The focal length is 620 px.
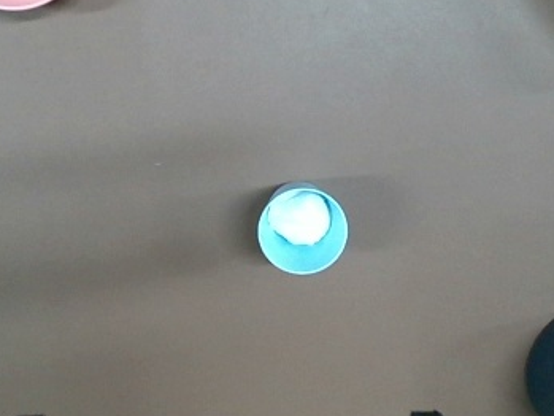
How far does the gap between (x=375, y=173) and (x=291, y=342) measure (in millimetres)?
193

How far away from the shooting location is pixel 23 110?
1.872 feet

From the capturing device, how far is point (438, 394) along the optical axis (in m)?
0.651

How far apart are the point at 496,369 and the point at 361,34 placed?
371 millimetres

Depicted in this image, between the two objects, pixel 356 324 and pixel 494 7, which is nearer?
pixel 494 7

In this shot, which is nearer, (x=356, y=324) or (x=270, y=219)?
(x=270, y=219)

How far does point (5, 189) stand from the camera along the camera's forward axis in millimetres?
589

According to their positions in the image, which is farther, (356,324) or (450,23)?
(356,324)

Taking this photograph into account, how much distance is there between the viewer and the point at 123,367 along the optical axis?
0.637 m

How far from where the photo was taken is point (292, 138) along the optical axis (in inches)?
22.92

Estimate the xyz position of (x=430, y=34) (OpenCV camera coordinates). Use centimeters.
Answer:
(14.1, -15.9, 56.0)

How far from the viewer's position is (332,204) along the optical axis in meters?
0.559

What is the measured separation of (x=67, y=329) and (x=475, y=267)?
417 millimetres

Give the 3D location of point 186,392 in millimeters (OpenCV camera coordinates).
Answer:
(-95, 193, 645)

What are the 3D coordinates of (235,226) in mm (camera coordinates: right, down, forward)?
(-40, 18, 602)

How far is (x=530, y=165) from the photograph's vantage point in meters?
0.592

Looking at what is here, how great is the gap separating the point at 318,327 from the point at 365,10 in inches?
12.33

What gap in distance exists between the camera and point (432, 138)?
0.584 meters

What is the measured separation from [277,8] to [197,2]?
0.236ft

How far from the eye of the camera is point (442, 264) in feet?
2.018

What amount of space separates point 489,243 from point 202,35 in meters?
0.343
